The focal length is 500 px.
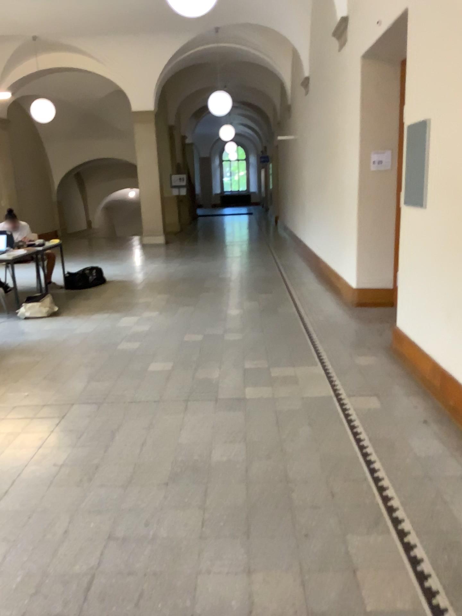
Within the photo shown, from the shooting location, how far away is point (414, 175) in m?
3.64

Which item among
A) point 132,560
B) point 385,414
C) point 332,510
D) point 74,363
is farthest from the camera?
point 74,363

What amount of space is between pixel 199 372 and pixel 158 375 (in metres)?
0.32

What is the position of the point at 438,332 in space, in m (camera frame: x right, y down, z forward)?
(1.41, 0.21, 3.41)

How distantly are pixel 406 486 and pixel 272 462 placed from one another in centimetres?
68

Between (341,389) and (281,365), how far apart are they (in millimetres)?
630

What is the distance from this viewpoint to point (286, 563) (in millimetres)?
1986

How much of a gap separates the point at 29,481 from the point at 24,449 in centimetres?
36

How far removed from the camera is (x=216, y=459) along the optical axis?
9.01 feet

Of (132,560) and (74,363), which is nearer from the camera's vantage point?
(132,560)

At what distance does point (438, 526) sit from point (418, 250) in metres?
2.12

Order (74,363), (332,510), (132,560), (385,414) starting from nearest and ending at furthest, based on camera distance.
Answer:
(132,560) < (332,510) < (385,414) < (74,363)

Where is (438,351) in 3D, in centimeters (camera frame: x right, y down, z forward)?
(141, 34, 343)

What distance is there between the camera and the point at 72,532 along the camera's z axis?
220cm

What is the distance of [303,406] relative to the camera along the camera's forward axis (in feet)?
11.0

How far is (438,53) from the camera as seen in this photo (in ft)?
10.5

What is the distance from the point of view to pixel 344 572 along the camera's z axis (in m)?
1.92

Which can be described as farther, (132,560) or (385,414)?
(385,414)

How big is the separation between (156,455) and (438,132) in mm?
2692

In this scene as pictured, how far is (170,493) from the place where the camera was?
2.45m

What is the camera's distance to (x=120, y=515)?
90.8 inches

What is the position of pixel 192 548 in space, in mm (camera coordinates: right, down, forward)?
(-155, 1022, 2082)
